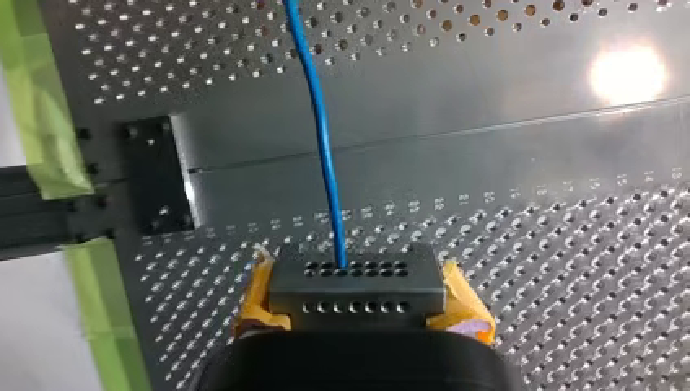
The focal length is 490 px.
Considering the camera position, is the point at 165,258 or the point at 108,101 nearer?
the point at 108,101

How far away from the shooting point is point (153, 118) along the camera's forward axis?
16.11 inches

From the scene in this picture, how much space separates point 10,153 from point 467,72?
39.5cm

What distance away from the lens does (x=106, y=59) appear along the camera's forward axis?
16.00 inches

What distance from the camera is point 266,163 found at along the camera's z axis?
0.412 metres

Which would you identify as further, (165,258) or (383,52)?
(165,258)

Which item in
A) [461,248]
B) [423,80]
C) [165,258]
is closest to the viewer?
[423,80]

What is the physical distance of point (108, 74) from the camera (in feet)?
1.342

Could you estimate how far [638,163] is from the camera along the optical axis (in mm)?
376

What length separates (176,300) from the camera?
1.486ft

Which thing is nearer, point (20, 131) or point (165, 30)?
point (165, 30)

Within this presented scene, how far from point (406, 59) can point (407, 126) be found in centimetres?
5.1

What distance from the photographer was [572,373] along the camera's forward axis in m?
0.424

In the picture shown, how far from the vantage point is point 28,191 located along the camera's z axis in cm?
44.6

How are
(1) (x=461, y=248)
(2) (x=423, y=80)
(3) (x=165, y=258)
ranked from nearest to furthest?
(2) (x=423, y=80)
(1) (x=461, y=248)
(3) (x=165, y=258)

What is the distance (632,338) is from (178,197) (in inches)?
15.81

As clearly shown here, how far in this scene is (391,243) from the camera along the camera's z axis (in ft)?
1.363

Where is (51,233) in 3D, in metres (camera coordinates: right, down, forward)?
(-0.275, 0.023, 0.458)

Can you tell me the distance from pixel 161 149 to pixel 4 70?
152mm

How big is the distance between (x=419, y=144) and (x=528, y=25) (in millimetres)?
116

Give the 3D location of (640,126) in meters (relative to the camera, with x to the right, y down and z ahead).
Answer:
(0.220, -0.062, 0.369)

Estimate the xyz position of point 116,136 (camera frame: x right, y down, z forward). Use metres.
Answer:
(-0.197, -0.063, 0.421)

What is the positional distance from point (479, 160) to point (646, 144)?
0.123 metres
